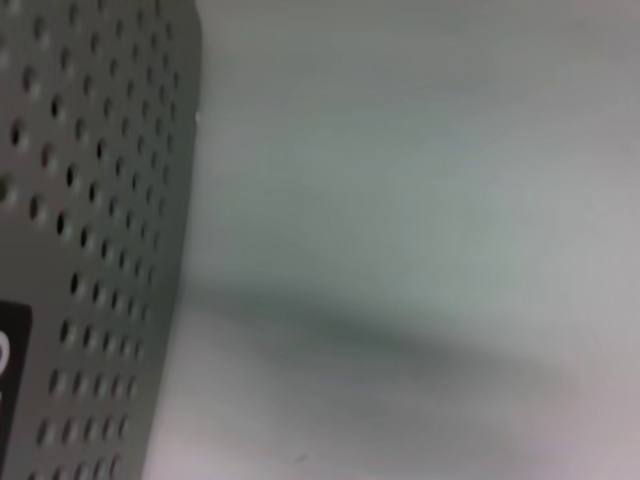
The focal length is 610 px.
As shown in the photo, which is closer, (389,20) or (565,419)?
(565,419)

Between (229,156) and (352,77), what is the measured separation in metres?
0.053

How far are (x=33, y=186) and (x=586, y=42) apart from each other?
19.1 centimetres

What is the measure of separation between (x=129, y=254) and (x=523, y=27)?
160 millimetres

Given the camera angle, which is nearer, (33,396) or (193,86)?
(33,396)

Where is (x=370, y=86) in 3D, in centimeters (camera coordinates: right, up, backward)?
(2.0, 5.7, -22.1)

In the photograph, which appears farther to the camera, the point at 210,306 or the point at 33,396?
the point at 210,306

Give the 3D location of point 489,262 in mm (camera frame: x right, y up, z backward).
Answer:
(58, -6, -201)

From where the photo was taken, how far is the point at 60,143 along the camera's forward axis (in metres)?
0.121

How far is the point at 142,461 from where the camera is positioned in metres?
0.184

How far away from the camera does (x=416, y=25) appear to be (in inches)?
8.88

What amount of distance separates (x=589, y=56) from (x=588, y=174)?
44mm

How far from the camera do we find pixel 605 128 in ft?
0.685

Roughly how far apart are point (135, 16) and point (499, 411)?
153 millimetres

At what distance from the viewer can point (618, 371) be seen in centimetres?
18.9

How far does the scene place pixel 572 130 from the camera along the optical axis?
21.0 centimetres

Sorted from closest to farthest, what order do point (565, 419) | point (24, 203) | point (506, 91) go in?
point (24, 203)
point (565, 419)
point (506, 91)

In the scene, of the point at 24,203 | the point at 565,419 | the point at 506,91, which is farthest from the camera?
the point at 506,91

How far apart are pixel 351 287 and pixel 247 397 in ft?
0.161

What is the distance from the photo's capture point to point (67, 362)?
131 millimetres

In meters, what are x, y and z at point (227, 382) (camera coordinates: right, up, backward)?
(-0.028, -0.045, -0.199)

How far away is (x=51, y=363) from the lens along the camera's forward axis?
0.124 meters

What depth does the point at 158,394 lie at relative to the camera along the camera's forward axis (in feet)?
0.654
